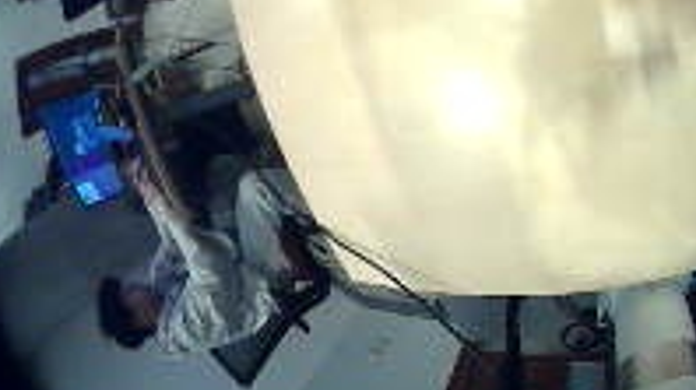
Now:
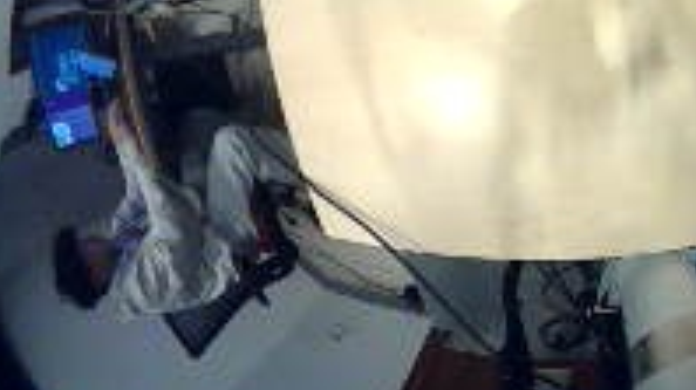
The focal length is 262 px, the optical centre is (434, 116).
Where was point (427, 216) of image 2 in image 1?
[432, 264]
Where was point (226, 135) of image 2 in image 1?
[250, 180]
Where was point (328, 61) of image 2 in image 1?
[327, 144]
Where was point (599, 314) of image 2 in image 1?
[602, 328]
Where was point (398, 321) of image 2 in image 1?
[434, 328]
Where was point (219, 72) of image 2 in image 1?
[235, 120]
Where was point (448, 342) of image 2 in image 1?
[484, 345]
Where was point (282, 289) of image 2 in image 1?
[320, 314]
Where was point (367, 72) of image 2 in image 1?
[361, 154]
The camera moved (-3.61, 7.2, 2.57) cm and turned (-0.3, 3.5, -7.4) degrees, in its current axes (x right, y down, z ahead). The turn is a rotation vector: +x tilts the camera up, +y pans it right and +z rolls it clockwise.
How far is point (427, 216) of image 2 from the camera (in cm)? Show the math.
Match in image 1: (432, 264)
Lens distortion: too large to triangulate
Estimated depth ≈ 27.2 cm
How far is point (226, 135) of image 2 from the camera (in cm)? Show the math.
Match in image 1: (250, 180)
Lens distortion: too large to triangulate
Estimated depth ≈ 75.1 cm
